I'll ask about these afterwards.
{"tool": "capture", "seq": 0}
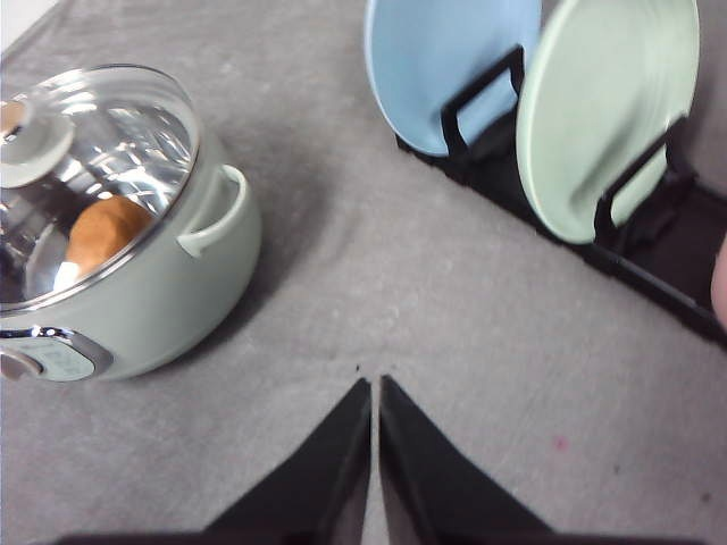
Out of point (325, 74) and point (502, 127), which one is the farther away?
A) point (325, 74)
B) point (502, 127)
A
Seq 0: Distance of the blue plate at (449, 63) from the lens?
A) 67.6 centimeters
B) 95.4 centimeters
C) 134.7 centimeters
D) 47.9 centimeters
D
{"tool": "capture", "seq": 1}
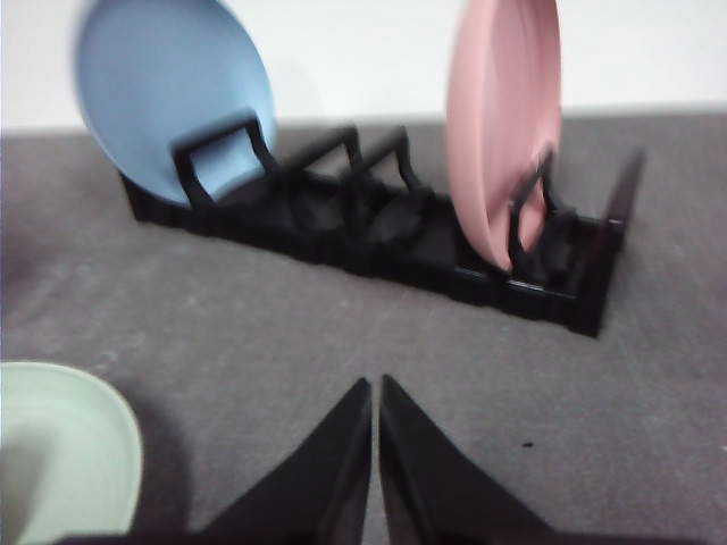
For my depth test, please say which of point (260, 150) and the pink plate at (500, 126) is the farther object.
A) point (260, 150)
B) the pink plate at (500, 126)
A
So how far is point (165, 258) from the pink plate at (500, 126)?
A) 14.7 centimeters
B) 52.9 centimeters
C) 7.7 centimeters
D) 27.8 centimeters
D
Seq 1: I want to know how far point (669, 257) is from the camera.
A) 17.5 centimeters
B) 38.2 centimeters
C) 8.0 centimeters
B
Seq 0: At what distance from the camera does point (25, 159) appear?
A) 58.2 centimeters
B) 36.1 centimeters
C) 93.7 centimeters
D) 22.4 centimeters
B
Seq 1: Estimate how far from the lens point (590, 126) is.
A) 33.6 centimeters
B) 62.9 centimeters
B
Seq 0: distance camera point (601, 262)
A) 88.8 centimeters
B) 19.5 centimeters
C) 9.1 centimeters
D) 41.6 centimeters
D
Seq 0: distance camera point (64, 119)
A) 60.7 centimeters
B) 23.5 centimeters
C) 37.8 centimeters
C
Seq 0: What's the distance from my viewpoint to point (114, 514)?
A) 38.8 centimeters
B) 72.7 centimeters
A
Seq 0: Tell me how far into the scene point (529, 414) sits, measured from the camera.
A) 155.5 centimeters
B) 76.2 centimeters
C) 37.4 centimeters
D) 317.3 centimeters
C
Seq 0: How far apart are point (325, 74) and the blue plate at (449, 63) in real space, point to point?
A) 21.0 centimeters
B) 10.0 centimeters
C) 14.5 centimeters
A
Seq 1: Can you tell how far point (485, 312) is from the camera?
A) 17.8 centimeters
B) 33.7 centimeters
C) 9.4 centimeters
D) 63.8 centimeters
B
